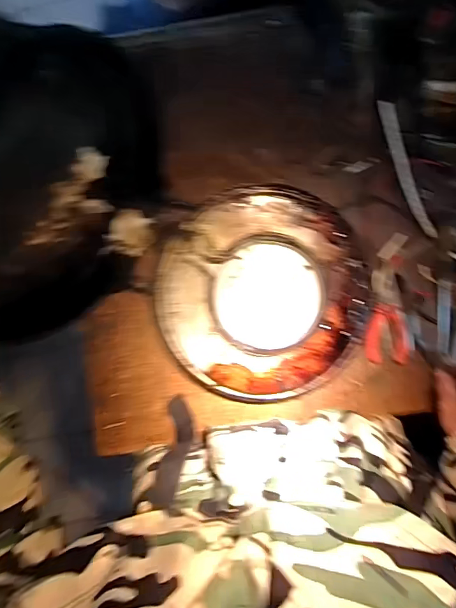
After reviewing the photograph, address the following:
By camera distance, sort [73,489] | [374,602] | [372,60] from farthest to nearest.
[73,489] → [372,60] → [374,602]

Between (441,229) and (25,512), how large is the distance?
0.601 metres

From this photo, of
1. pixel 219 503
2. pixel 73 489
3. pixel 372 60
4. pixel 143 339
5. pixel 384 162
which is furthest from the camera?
pixel 73 489

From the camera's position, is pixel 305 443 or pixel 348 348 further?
pixel 348 348

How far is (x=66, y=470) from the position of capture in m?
1.668

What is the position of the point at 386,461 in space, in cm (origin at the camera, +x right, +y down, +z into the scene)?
(18.6, 18.2, 49.6)

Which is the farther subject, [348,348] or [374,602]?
[348,348]

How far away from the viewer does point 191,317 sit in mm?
592

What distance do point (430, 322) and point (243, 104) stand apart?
0.440 meters

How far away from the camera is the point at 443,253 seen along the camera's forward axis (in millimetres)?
590

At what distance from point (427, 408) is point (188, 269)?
1.271ft

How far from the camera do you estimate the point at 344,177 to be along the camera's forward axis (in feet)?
2.033

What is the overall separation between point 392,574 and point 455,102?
57.3 centimetres

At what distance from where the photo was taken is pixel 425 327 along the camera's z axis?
605mm

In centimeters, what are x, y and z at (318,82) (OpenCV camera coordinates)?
(13.7, -33.5, 60.8)

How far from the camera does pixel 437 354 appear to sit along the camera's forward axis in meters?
0.609

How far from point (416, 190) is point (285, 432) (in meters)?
0.387

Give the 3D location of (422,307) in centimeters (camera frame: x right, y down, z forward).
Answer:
(28.8, 0.4, 60.9)

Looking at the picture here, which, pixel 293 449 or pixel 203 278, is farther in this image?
pixel 203 278

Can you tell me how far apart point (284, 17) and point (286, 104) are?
118 millimetres

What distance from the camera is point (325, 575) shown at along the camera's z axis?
0.882 ft

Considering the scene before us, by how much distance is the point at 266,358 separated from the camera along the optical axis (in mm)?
594

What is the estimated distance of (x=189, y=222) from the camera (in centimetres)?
59.0
